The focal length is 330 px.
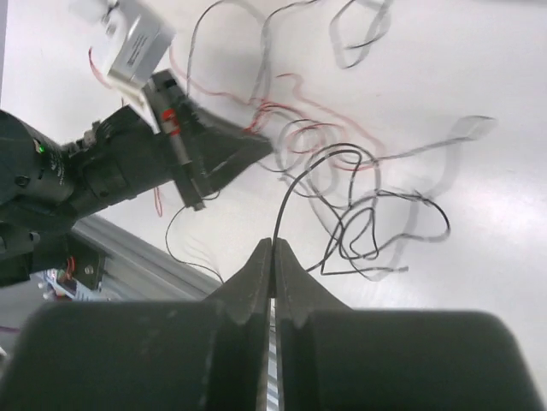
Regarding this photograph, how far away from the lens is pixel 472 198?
0.299m

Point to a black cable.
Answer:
[295,184]

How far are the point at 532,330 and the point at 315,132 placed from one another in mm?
266

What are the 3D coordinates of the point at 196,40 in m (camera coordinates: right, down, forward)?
(-0.100, -0.201, 0.410)

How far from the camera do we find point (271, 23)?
0.368 meters

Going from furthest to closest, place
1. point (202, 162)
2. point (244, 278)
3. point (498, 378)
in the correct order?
point (202, 162)
point (244, 278)
point (498, 378)

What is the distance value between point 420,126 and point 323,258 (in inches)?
6.38

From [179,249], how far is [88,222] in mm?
193

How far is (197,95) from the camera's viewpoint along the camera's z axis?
1.363ft

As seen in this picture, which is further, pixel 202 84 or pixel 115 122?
pixel 202 84

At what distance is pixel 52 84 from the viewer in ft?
1.745

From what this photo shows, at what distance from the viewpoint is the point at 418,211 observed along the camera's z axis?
0.319 metres

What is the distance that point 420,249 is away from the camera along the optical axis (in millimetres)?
320

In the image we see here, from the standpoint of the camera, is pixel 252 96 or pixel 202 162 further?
pixel 252 96

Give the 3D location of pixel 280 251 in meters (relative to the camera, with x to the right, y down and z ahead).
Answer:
(0.001, 0.017, 0.123)

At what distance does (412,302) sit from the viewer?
0.328 meters

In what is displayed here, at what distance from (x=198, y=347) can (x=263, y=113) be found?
1.201 ft

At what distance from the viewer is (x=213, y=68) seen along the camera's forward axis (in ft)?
1.322
